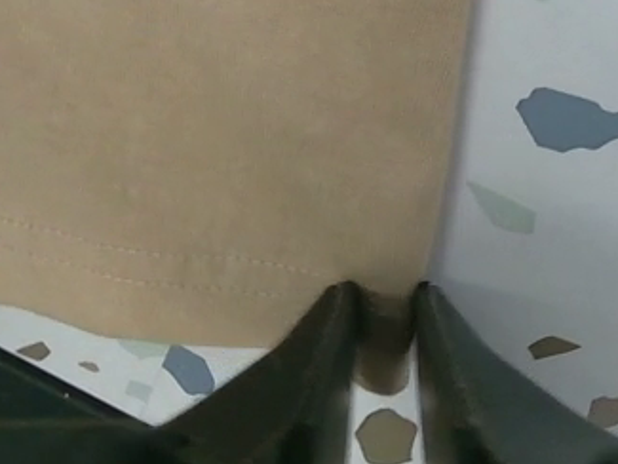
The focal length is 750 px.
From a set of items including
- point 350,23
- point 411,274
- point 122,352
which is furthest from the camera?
point 122,352

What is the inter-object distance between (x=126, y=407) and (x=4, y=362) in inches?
1.33

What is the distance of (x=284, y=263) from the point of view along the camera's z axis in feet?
0.514

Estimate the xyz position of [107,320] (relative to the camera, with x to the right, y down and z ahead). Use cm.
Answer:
(-4.5, 2.0, 17.5)

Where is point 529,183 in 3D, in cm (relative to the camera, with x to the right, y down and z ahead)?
(4.1, -0.9, 13.4)

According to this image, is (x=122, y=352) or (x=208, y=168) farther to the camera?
(x=122, y=352)

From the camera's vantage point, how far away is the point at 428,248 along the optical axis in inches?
5.70

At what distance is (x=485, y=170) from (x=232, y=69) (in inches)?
1.96

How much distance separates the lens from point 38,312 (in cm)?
18.0

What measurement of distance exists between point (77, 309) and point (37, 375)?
0.035 m

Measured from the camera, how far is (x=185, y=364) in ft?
0.601

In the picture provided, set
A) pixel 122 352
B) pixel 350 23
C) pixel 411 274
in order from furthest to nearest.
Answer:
pixel 122 352
pixel 411 274
pixel 350 23

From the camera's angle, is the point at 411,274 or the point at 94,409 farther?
the point at 94,409

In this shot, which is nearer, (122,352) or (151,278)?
(151,278)

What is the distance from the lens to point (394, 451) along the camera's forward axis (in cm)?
17.7

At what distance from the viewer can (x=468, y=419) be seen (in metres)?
0.080

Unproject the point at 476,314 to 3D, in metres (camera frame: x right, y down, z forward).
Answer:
(0.034, 0.017, 0.151)

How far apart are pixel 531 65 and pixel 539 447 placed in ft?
0.244

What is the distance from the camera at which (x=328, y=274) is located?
0.154m

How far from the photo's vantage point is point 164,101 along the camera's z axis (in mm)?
145

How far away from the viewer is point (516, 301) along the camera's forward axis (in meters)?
0.147

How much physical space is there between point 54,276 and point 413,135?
8.9 centimetres
